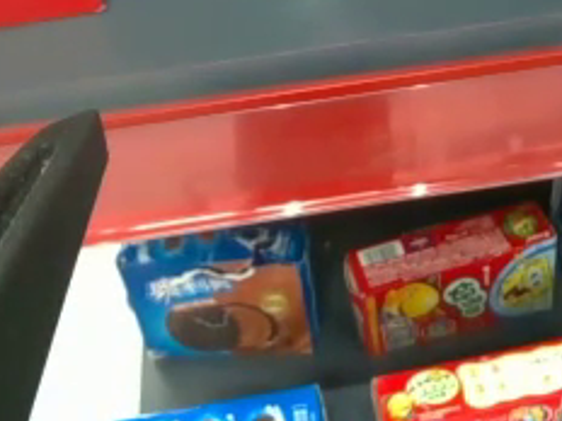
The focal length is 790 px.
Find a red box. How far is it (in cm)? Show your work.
Position in the image: (459, 274)
Endpoints: (355, 305), (556, 249)
Size in pixels = √((556 − 355)² + (305 − 249)²) = 209 px
Actual size ≈ 15.1 cm
Depth = focal length × actual size / size in pixels = 790 × 15.1 / 209 = 57.1 cm
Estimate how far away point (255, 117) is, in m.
0.218
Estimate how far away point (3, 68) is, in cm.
22.8
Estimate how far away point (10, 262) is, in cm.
9.2
